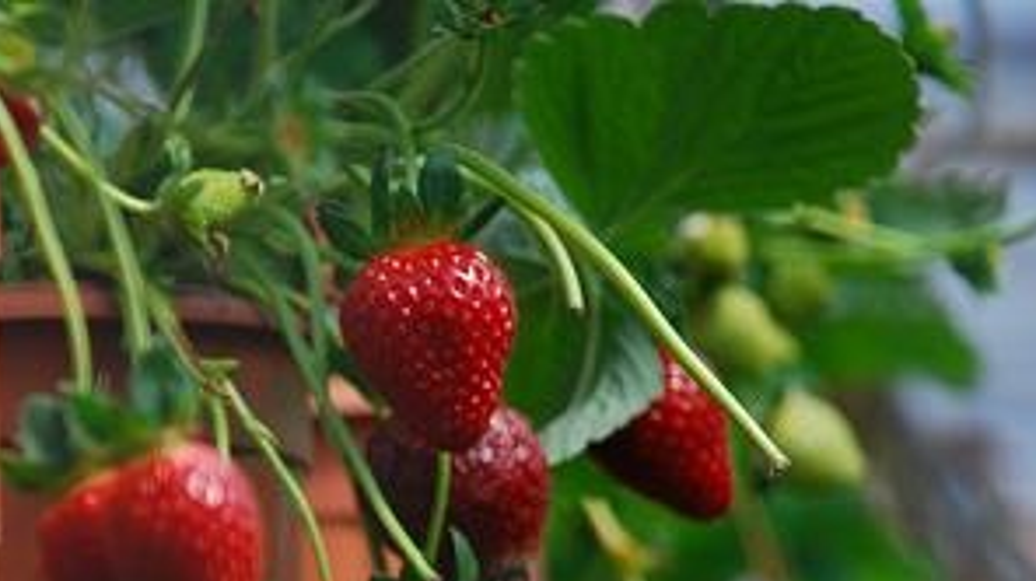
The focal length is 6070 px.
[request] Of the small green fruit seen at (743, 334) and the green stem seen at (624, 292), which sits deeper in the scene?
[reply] the small green fruit
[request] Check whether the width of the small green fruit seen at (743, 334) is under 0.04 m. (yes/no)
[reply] yes
